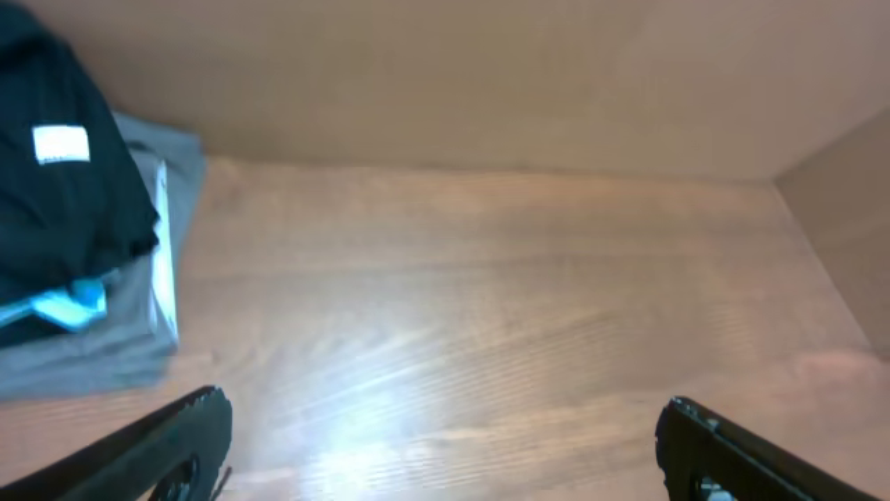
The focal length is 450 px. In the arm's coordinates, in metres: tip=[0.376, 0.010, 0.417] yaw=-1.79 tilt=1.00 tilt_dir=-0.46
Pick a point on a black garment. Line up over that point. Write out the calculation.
Black garment: at (78, 216)
Going straight down, the gripper lands at: (293, 479)
Offset right in the image ≈ -0.195 m
Offset up in the image ≈ 0.168 m
Image right, in the arm's axes = (cos(yaw), sin(yaw)) = (cos(-1.79), sin(-1.79)) = (-0.217, -0.976)
Image up, in the arm's axes = (-sin(yaw), cos(yaw)) = (0.976, -0.217)
Move = offset right · image right + offset up · image up = -0.195 · (-0.217, -0.976) + 0.168 · (0.976, -0.217) = (0.206, 0.154) m
Goal = tip + move = (0.376, 0.010) + (0.206, 0.154) = (0.582, 0.164) m
Length of the move = √(0.206² + 0.154²) = 0.257 m
Lined up before the move (within 0.02 m)? 0.257 ≥ 0.02, so no
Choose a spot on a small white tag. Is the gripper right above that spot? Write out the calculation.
Small white tag: at (60, 139)
Going straight down, the gripper lands at: (293, 479)
Offset right in the image ≈ -0.229 m
Offset up in the image ≈ 0.233 m
Image right, in the arm's axes = (cos(yaw), sin(yaw)) = (cos(-1.79), sin(-1.79)) = (-0.217, -0.976)
Image up, in the arm's axes = (-sin(yaw), cos(yaw)) = (0.976, -0.217)
Move = offset right · image right + offset up · image up = -0.229 · (-0.217, -0.976) + 0.233 · (0.976, -0.217) = (0.277, 0.173) m
Goal = tip + move = (0.376, 0.010) + (0.277, 0.173) = (0.653, 0.183) m
Length of the move = √(0.277² + 0.173²) = 0.327 m
Lined up (within 0.02 m)? 0.327 ≥ 0.02, so no
